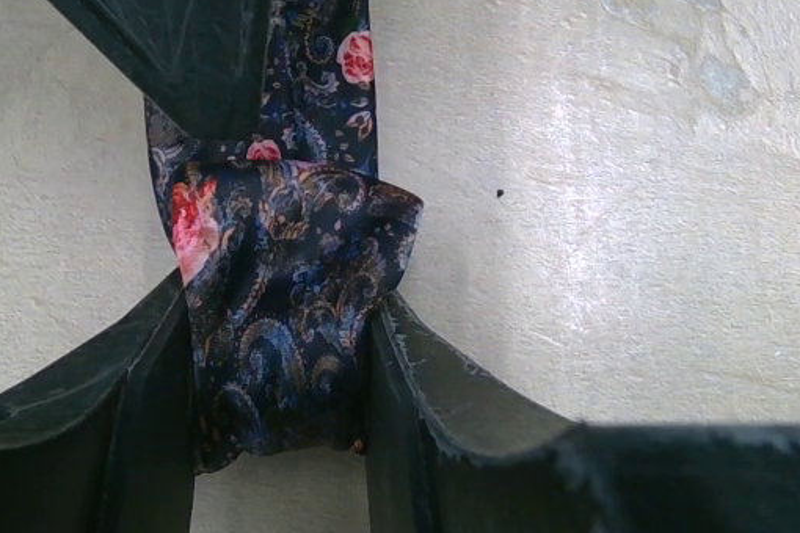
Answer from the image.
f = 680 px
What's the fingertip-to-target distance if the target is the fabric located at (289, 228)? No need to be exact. approx. 30 millimeters
